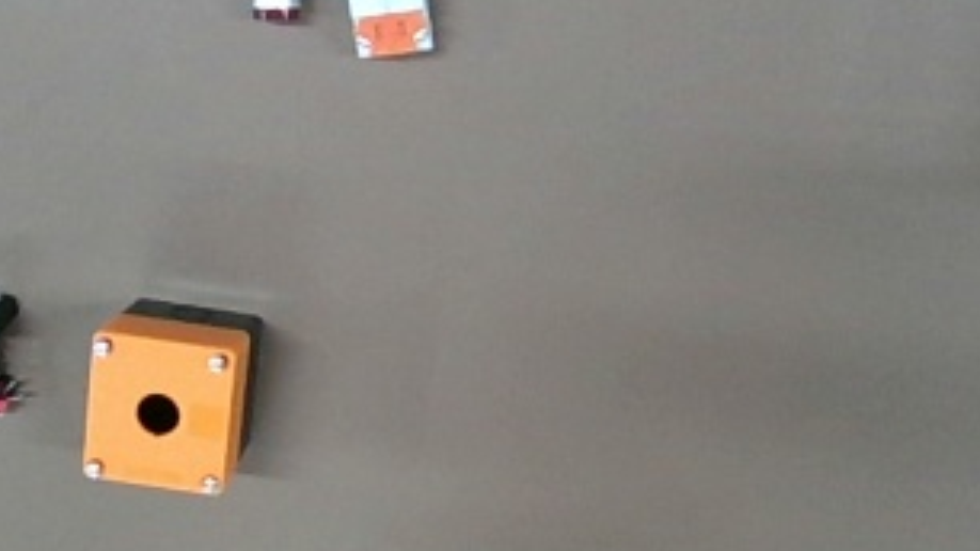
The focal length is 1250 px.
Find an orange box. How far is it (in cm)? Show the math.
Position in the image: (168, 366)
Opposite edges: (89, 385), (248, 405)
Apparent size = sqrt((248 - 89)^2 + (405 - 385)^2) = 160 px
Real size: about 7.8 cm
Depth = focal length * real size / apparent size = 1250 * 7.8 / 160 = 60.9 cm
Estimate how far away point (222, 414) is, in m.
0.61
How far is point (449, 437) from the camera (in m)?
0.68
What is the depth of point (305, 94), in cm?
64.4
